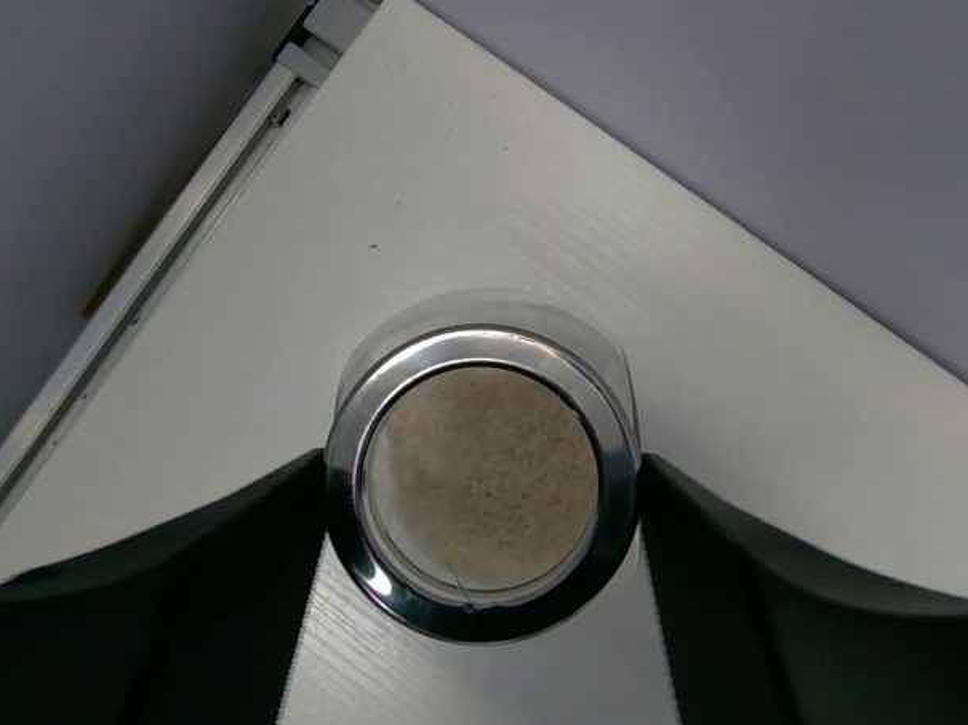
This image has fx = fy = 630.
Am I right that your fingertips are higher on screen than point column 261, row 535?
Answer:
yes
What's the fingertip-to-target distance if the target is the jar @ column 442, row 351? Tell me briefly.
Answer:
roughly 32 millimeters
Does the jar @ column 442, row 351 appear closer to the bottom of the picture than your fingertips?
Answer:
no
